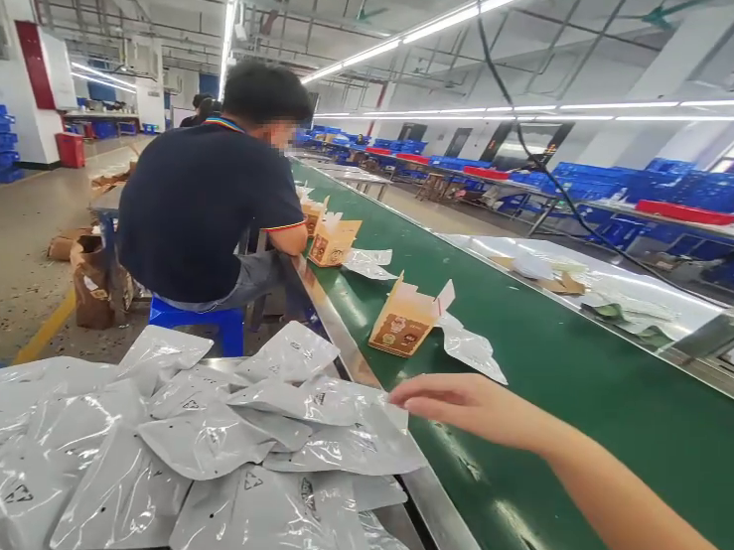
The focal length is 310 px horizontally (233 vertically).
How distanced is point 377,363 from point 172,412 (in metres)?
0.346

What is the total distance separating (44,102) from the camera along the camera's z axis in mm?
3015

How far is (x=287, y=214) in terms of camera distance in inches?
30.44

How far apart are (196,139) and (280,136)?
0.198 metres

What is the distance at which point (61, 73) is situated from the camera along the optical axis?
9.371 feet

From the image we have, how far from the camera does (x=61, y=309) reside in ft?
4.268

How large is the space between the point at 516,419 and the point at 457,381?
51mm

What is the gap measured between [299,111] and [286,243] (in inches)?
16.52

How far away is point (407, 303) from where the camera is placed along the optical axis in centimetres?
51.3

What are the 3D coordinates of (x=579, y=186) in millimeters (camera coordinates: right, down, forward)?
(3013, -1760, 5487)

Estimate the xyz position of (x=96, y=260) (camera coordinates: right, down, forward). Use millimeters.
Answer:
(-1072, -78, 1040)

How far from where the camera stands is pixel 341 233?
75.0 centimetres

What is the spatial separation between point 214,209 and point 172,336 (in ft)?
1.490

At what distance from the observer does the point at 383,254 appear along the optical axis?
888mm

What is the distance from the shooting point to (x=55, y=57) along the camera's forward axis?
2556 mm

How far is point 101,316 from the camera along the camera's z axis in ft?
3.898

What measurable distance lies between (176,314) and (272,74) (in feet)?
2.857

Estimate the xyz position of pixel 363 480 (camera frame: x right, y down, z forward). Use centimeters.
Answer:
(-0.7, 25.3, 31.0)
